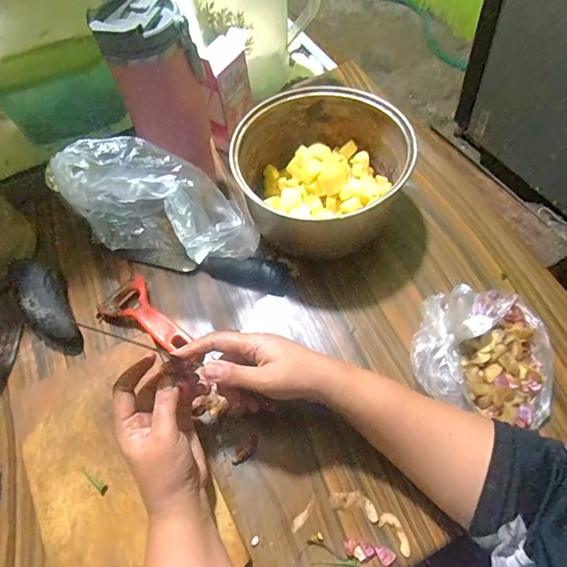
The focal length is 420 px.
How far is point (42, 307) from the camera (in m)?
0.471
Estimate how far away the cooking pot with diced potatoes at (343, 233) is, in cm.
52.0
